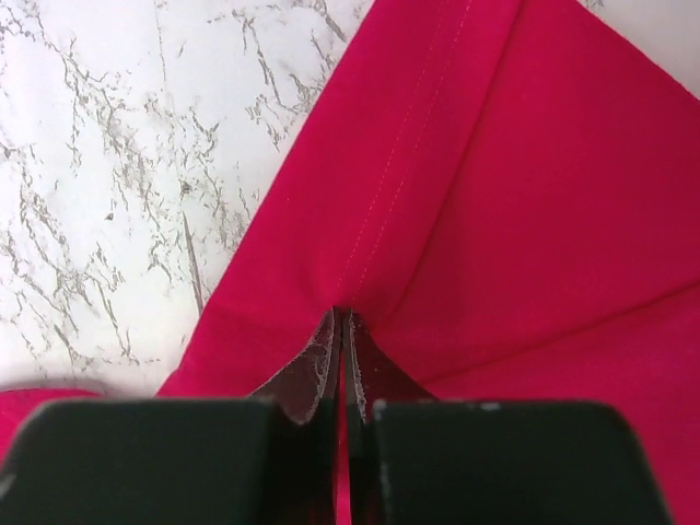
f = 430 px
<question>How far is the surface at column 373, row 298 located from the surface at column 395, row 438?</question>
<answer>Approx. 114 mm.</answer>
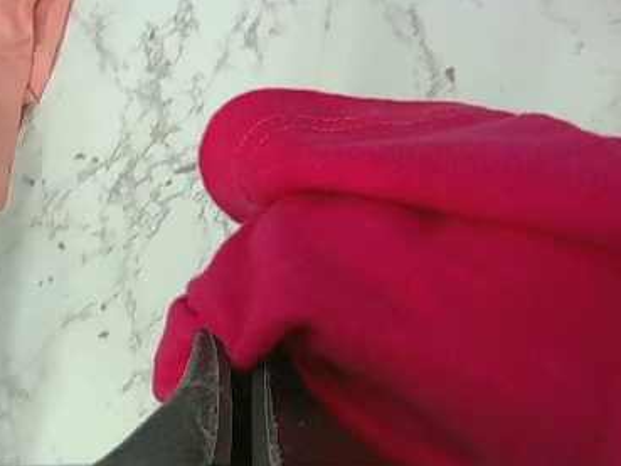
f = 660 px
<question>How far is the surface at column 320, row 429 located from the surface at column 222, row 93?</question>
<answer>Approx. 544 mm.</answer>
